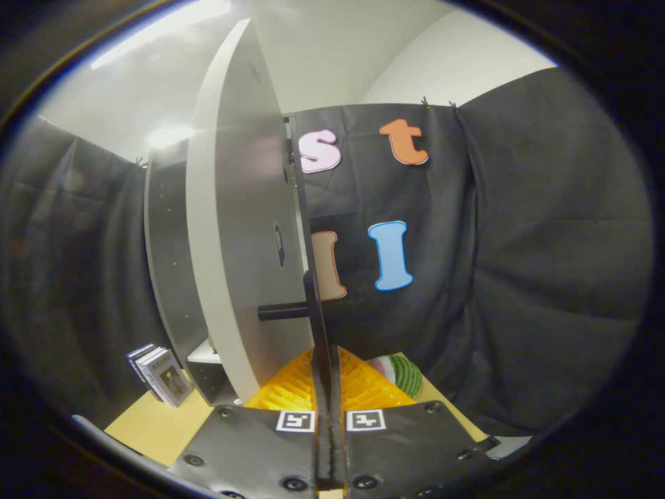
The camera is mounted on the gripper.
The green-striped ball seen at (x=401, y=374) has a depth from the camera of 0.609 m.
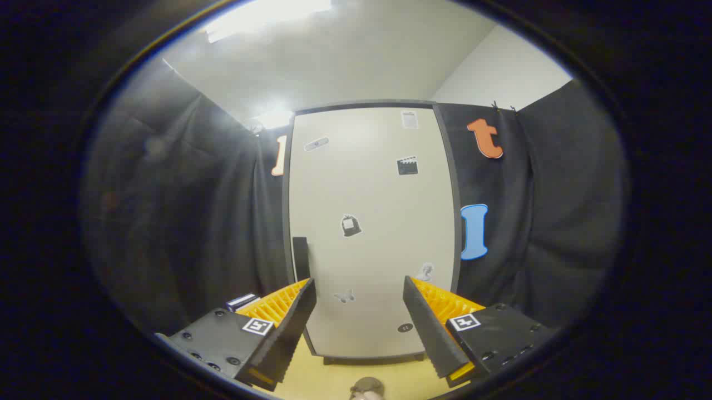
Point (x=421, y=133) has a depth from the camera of 0.363 m.
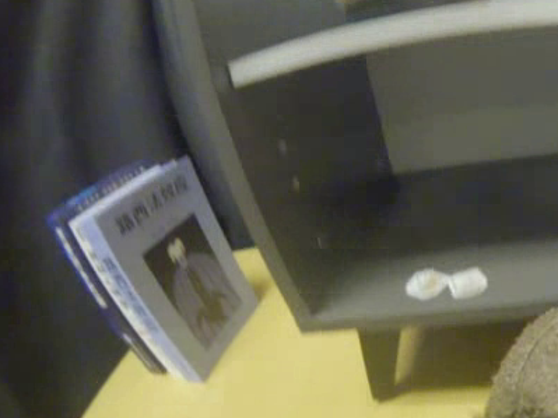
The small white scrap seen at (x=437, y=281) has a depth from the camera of 0.309 m.
